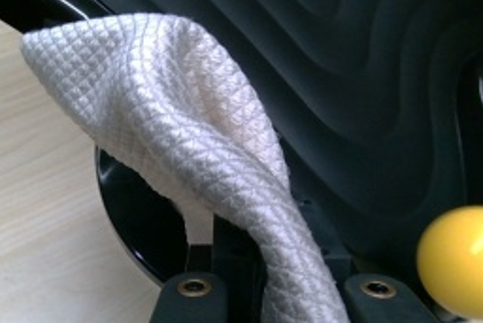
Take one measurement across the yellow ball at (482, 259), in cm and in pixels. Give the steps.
True size ≈ 3.1 cm
Opposite edges: (482, 206), (482, 320)
Size in pixels = 320 - 206 = 114 px
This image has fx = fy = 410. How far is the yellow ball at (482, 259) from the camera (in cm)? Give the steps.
Distance = focal length × true size / size in pixels = 410 × 3.1 / 114 = 11.1 cm
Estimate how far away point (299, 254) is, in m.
0.07
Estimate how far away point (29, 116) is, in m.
0.32
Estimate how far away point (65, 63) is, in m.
0.10
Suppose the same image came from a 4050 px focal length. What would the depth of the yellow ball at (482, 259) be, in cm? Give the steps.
Distance = focal length × true size / size in pixels = 4050 × 3.1 / 114 = 110.1 cm
